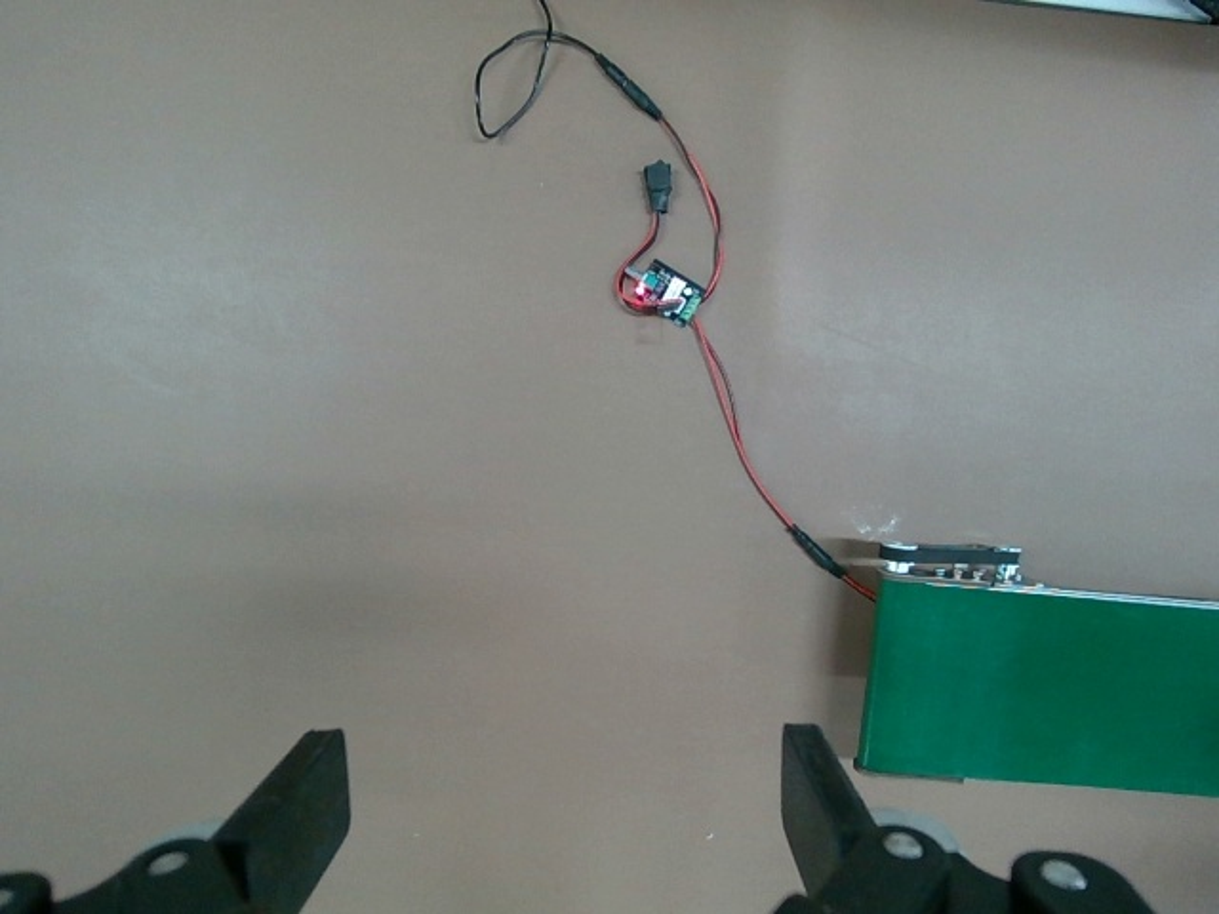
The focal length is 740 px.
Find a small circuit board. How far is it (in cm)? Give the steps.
Pixel: (661, 286)
Endpoints: (642, 276), (695, 310)
Apparent size = √((695 - 642)² + (310 - 276)²) = 63 px
Actual size ≈ 5.0 cm
Depth = focal length × actual size / apparent size = 740 × 5.0 / 63 = 58.7 cm
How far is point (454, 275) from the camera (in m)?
0.59
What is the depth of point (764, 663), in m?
0.62
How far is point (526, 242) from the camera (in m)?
0.59
